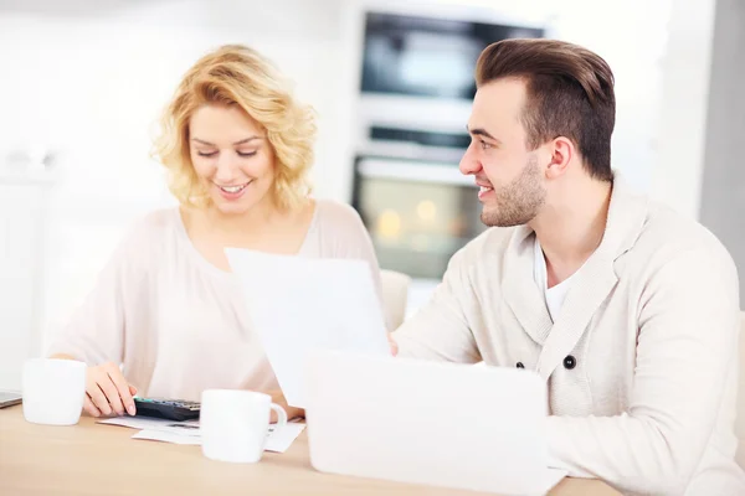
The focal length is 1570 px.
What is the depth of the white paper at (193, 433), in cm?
228.2
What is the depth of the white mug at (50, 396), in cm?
224.9
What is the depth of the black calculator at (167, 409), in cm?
236.0
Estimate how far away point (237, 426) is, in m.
2.082
